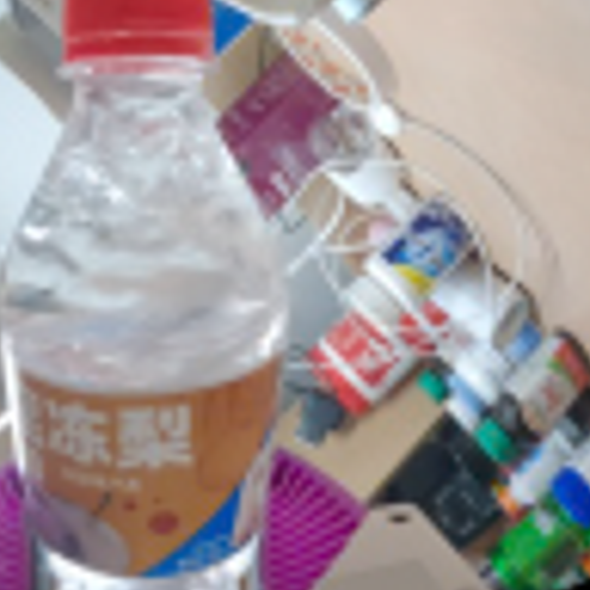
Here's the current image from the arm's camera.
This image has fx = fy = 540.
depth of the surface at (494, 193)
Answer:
337mm
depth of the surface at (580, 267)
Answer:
308mm
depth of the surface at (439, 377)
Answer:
589mm
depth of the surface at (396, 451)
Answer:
600mm
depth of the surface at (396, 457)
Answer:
596mm
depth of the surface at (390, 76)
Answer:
318mm
